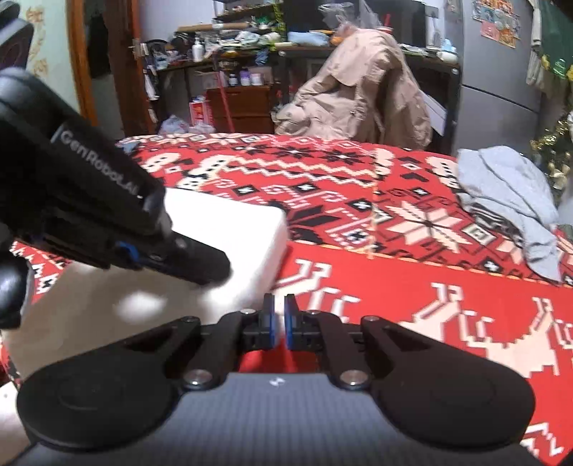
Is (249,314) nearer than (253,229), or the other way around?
(249,314)

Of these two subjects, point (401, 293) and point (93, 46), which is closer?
point (401, 293)

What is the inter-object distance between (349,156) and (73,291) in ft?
1.341

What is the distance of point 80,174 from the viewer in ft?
0.207

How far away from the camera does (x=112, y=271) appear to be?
0.499 feet

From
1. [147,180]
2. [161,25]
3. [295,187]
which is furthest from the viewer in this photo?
[161,25]

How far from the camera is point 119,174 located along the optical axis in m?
0.075

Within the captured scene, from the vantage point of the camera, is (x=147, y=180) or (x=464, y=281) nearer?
(x=147, y=180)

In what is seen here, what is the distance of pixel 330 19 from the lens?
1.110 m

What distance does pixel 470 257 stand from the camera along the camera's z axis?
0.203 metres

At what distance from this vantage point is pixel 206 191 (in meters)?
0.334

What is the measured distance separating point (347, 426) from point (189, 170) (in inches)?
16.19

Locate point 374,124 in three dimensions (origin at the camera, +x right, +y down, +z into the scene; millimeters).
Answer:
(344, -387, 830)

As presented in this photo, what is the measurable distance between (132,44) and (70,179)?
7.621 ft

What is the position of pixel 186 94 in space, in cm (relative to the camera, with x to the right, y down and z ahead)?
(-84.9, -131.5, 215.1)

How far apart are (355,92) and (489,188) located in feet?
2.144

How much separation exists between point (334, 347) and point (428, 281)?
16.0cm

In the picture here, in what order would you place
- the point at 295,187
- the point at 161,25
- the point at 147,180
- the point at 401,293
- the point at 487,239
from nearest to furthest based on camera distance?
the point at 147,180 < the point at 401,293 < the point at 487,239 < the point at 295,187 < the point at 161,25

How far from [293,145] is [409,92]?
1.951 ft

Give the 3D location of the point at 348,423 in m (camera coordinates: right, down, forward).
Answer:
(0.014, 0.036, 0.040)

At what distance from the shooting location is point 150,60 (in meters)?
1.638

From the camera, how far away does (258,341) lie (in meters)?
0.090

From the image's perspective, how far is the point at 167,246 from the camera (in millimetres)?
113
